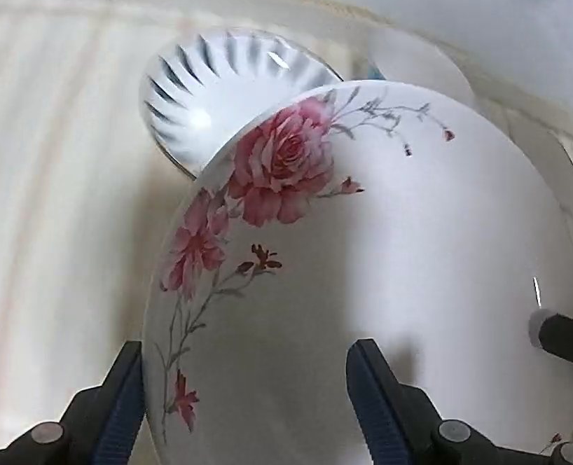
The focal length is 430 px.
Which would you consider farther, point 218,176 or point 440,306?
point 440,306

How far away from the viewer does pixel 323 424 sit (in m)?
0.145

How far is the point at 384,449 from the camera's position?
0.277ft

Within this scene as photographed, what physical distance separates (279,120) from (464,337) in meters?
0.119

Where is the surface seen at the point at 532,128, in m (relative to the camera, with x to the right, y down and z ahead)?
(0.359, -0.148, 0.536)

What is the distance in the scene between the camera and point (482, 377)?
0.167 m

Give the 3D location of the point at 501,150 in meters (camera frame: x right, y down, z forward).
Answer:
(0.095, -0.035, 0.169)

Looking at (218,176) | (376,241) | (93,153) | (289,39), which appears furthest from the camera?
(289,39)

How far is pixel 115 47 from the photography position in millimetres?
365

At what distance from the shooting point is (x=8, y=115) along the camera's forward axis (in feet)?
0.995

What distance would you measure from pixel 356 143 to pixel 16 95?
0.319 metres

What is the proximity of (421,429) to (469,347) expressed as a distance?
10.7 cm

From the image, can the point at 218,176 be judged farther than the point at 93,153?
No

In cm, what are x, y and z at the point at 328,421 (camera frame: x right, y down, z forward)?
(1.6, 6.9, 14.6)

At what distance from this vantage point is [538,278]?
17.8 centimetres

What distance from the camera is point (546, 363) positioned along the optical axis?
0.169m

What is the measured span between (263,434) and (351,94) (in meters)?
0.121

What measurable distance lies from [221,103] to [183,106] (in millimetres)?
35

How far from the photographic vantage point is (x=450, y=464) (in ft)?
0.225

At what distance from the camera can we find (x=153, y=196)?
0.317m

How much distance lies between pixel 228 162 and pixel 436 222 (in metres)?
0.095

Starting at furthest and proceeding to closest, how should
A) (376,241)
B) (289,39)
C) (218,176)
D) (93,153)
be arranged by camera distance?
(289,39) > (93,153) > (376,241) > (218,176)

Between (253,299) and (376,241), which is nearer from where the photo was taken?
(253,299)
